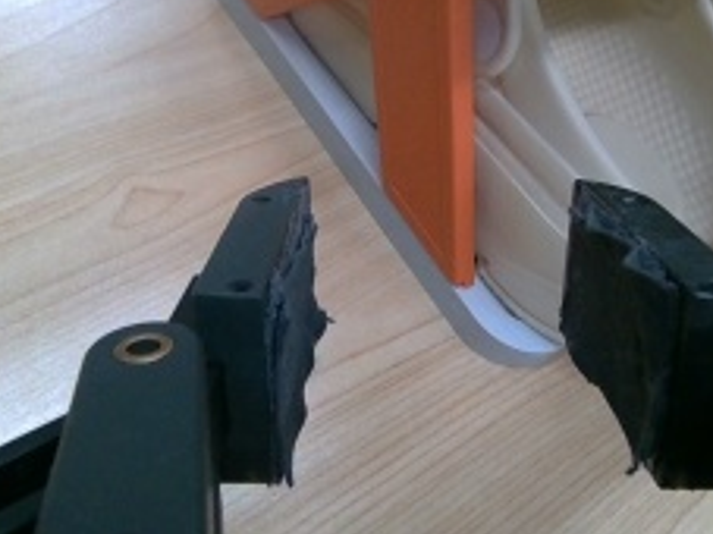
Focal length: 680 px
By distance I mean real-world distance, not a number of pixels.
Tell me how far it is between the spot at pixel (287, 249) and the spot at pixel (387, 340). 0.106 m
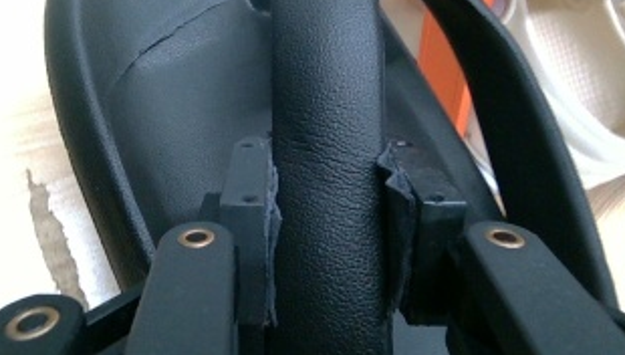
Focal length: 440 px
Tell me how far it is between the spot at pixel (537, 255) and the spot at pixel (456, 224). 0.014 m
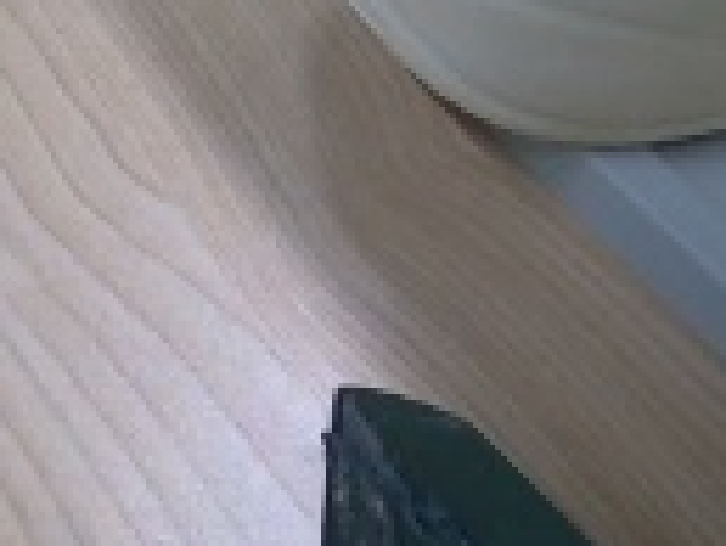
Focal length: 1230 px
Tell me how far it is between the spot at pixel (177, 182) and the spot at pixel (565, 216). 0.065 m
